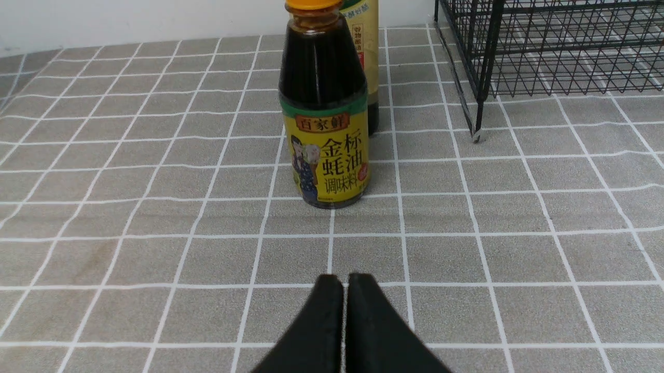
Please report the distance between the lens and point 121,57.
20.8 inches
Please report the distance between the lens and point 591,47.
18.1 inches
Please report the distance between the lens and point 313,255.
11.5 inches
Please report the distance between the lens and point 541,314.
10.0 inches
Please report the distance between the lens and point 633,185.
12.8 inches
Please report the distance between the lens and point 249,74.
18.8 inches
